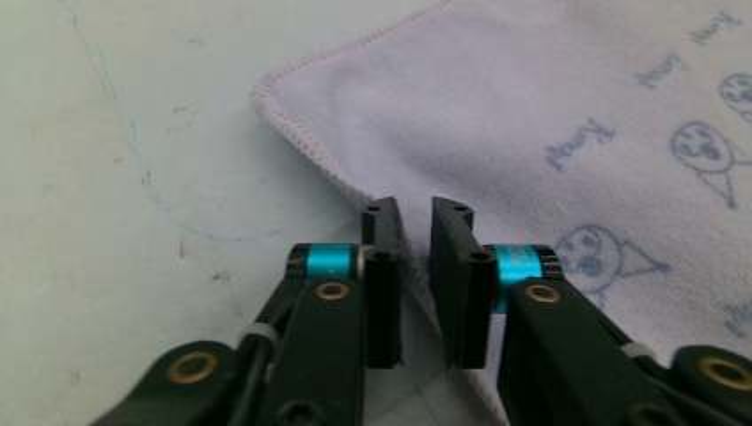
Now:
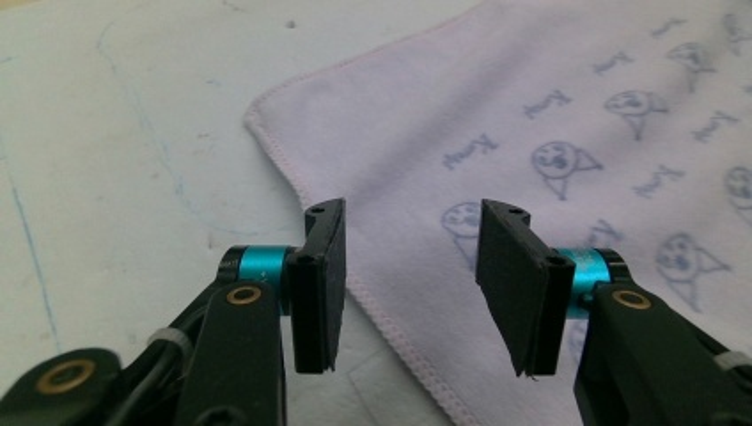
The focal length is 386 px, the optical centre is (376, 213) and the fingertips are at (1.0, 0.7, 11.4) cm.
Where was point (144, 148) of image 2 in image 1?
[106, 123]
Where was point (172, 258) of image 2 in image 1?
[133, 269]
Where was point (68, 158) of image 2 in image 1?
[10, 135]
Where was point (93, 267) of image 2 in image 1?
[32, 278]
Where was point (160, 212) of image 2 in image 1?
[121, 207]
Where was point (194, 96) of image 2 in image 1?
[172, 59]
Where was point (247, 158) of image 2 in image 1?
[233, 139]
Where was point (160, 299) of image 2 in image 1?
[114, 324]
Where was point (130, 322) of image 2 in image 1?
[74, 355]
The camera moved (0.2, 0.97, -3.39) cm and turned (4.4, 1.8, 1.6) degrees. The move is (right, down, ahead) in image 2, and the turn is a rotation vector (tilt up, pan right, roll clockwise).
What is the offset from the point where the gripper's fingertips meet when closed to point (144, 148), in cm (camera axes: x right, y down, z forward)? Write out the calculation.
Same point in image 1: (106, 123)
Lens distortion: small
Without the rotation = (106, 123) rotated by (-4.4, -1.8, -1.6) degrees = (90, 160)
Parallax in x = 90 - 144 = -54 px
Pixels from centre = 90 - 376 = -286 px
Depth = (focal length * move right - pixels from centre * move ahead) / parallax = (386 * 0.2 - (-286) * (-3.39)) / (-54) = (77.2 - 969.54) / (-54) = -892.34 / (-54) = 16.5 cm
Right of the camera = (x - centre x) * depth / focal length = (144 - 376) * 16.5 / 386 = -9.9 cm
Down from the camera = (y - centre y) * depth / focal length = (148 - 213) * 16.5 / 386 = -2.8 cm
From the fingertips = (right, down, depth) - fingertips = (-9.9, -2.8, 16.5) - (1.0, 0.7, 11.4) = (-10.9, -3.5, 5.1) cm
Between the fingers? no
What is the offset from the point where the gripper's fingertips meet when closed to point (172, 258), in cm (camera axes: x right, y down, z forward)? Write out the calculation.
Same point in image 1: (133, 269)
Lens distortion: small
Without the rotation = (133, 269) rotated by (-4.4, -1.8, -1.6) degrees = (114, 308)
Parallax in x = 114 - 172 = -58 px
Pixels from centre = 114 - 376 = -262 px
Depth = (focal length * move right - pixels from centre * move ahead) / parallax = (386 * 0.2 - (-262) * (-3.39)) / (-58) = (77.2 - 888.18) / (-58) = -810.98 / (-58) = 14.0 cm
Right of the camera = (x - centre x) * depth / focal length = (172 - 376) * 14.0 / 386 = -7.4 cm
Down from the camera = (y - centre y) * depth / focal length = (258 - 213) * 14.0 / 386 = 1.6 cm
From the fingertips = (right, down, depth) - fingertips = (-7.4, 1.6, 14.0) - (1.0, 0.7, 11.4) = (-8.4, 0.9, 2.6) cm
Between the fingers? no
